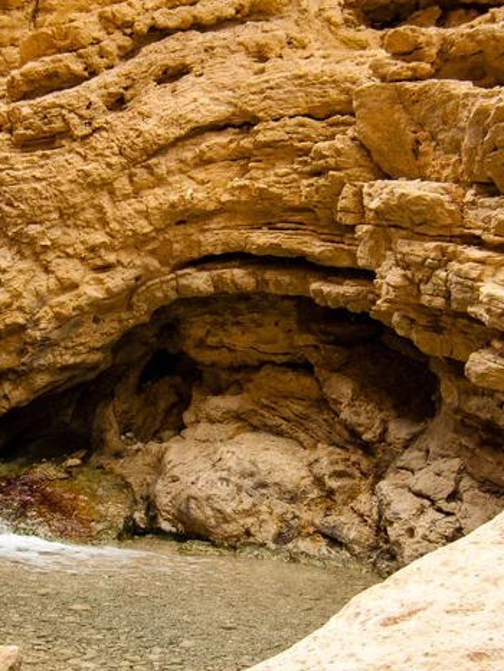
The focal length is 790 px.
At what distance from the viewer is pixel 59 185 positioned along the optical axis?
37.5 feet

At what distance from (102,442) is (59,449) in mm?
749

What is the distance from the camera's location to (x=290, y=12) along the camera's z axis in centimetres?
1189

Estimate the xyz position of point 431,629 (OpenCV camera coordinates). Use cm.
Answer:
(66, 108, 289)

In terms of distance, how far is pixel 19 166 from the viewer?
38.1 ft

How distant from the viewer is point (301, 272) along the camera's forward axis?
11.1m

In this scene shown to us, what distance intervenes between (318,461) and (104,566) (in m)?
3.41

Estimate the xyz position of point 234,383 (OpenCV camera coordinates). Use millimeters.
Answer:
(-290, 776, 12595)

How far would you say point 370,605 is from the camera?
3.24 m

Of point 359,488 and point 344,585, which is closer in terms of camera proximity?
point 344,585

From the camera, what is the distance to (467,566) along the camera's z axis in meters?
3.23

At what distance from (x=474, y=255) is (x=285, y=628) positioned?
4.18m

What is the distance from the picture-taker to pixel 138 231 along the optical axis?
11.4 metres

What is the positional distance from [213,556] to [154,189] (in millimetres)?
5217

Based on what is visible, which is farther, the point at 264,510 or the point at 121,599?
the point at 264,510

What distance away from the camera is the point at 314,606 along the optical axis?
793cm

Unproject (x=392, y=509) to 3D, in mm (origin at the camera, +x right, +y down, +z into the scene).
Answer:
(1732, 2144, 9716)

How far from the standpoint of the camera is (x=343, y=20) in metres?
11.8

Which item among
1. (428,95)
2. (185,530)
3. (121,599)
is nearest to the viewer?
(121,599)

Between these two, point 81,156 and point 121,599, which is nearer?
point 121,599

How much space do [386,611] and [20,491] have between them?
9570 millimetres

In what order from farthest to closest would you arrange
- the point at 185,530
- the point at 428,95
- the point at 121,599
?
the point at 185,530 → the point at 428,95 → the point at 121,599

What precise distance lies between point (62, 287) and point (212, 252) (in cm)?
231
